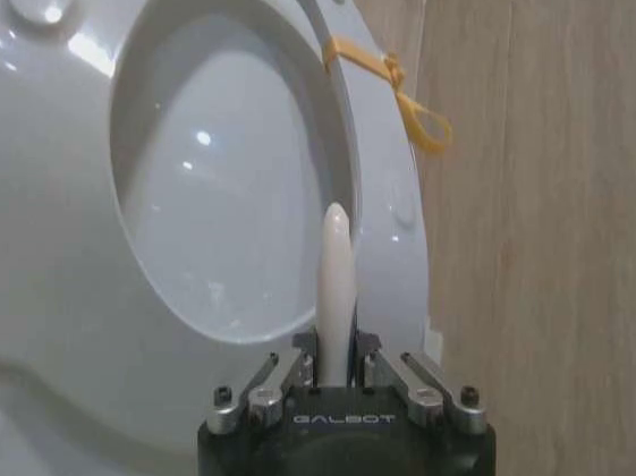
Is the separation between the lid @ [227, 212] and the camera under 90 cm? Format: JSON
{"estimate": true}
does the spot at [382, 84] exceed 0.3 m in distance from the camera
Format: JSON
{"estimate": true}
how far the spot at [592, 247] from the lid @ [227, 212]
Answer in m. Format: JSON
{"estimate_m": 0.486}
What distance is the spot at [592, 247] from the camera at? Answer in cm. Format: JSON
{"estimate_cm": 50.0}
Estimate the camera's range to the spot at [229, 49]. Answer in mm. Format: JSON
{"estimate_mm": 393}
